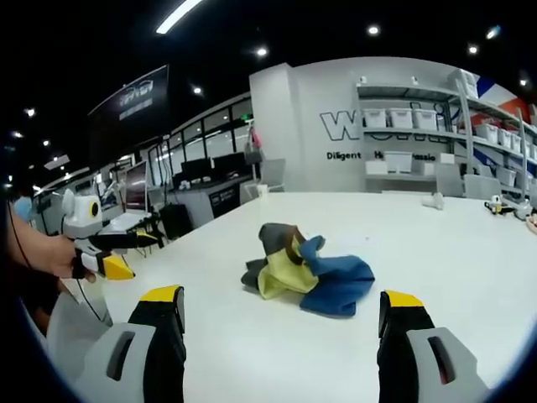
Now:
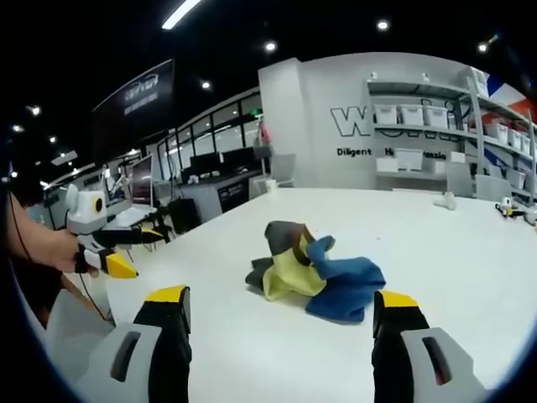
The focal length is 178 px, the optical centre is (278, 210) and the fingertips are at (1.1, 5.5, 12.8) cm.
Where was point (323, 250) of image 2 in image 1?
[314, 249]
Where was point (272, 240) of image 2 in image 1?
[266, 241]
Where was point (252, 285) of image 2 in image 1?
[248, 284]
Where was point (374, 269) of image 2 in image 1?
[363, 266]
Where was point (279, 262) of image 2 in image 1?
[273, 262]
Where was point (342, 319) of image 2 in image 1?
[335, 314]
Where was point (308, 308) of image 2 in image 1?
[302, 305]
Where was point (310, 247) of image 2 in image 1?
[302, 247]
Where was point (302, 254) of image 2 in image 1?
[295, 254]
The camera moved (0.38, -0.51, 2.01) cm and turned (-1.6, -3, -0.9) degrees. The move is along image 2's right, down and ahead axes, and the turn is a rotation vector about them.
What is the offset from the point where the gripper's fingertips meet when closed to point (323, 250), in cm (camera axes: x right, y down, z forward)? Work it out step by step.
Same point in image 1: (314, 249)
Lens distortion: small
With the camera's turn undone = (314, 249) rotated by (1.6, 3, 0.9) degrees = (323, 245)
Shift in y = 245 - 250 = -5 px, too small to triangulate
Depth ≈ 27.7 cm
Right of the camera ≈ 7.3 cm
Down from the camera ≈ 6.5 cm
Offset = (right, down, depth) - fingertips = (7.3, 6.5, 27.7) - (1.1, 5.5, 12.8) = (6.2, 1.0, 14.9) cm
Between the fingers? no
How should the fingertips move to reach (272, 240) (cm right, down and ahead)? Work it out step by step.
Same point in image 1: (266, 241)
Lens distortion: small
With the camera's turn undone = (266, 241) rotated by (1.6, 3, 0.9) degrees = (275, 236)
Shift in y = 236 - 240 = -4 px, too small to triangulate
Depth ≈ 31.0 cm
Right of the camera = (x - centre x) * depth / focal length = (272 - 278) * 31.0 / 178 = -1.0 cm
Down from the camera = (y - centre y) * depth / focal length = (240 - 210) * 31.0 / 178 = 5.2 cm
Offset = (right, down, depth) - fingertips = (-1.0, 5.2, 31.0) - (1.1, 5.5, 12.8) = (-2.1, -0.3, 18.2) cm
Between the fingers? no
